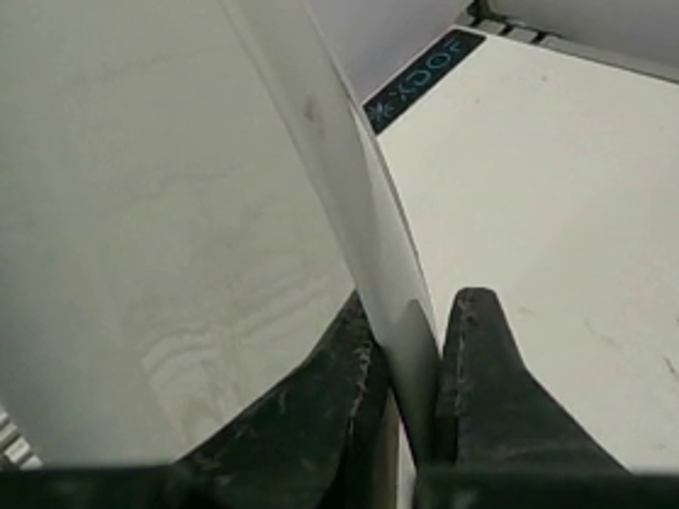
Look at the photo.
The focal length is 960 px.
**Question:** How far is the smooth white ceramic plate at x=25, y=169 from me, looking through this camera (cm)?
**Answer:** 23.1 centimetres.

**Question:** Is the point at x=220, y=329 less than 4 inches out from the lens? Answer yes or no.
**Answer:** No.

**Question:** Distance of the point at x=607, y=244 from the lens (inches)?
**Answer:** 18.1 inches.

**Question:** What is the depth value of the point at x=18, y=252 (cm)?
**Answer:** 24.3 centimetres.

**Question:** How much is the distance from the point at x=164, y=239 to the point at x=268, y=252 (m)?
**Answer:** 0.031 metres.

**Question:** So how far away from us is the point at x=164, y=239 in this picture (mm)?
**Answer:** 211 millimetres.

